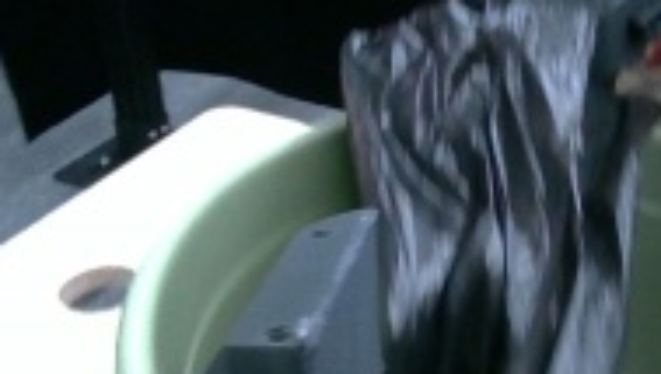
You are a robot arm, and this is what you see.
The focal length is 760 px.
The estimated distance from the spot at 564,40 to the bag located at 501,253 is 0.07 m.
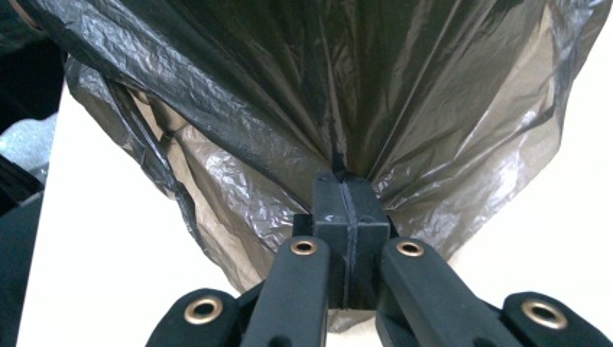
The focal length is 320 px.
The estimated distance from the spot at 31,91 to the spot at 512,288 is 1.53 m.
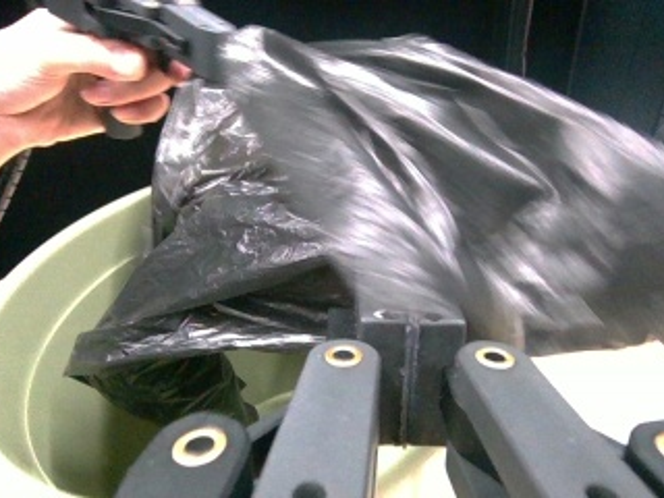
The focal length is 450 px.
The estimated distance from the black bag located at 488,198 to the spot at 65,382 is 0.20 m.
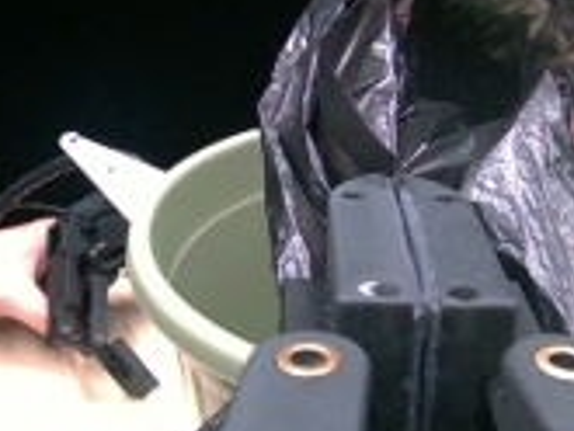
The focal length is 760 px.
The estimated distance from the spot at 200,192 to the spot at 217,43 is 1.05 m.
